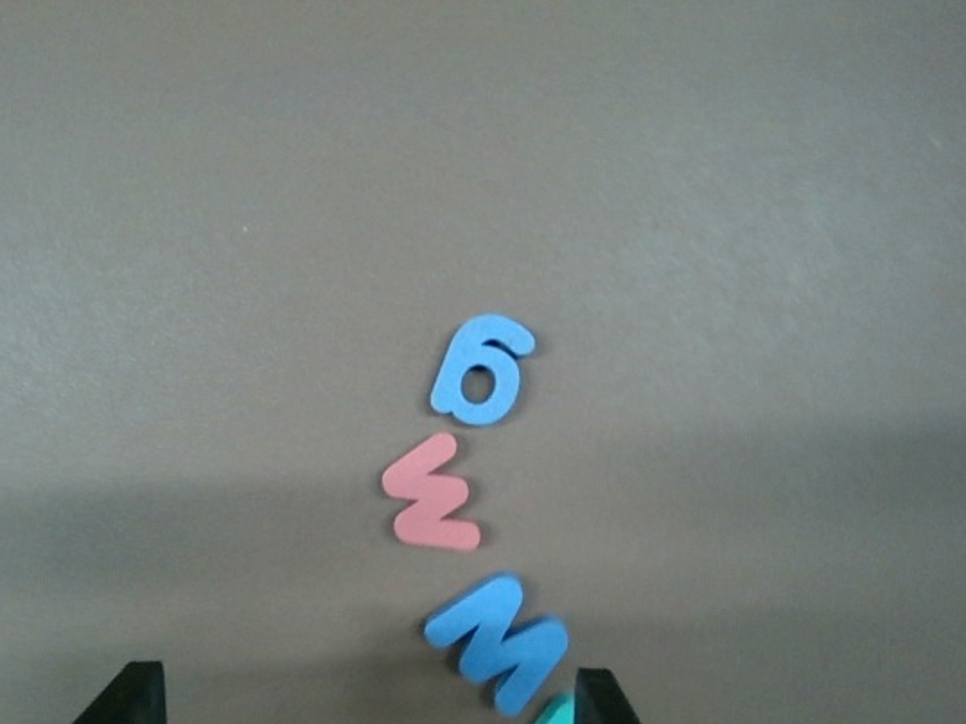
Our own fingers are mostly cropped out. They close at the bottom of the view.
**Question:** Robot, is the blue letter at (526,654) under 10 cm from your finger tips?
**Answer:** Yes.

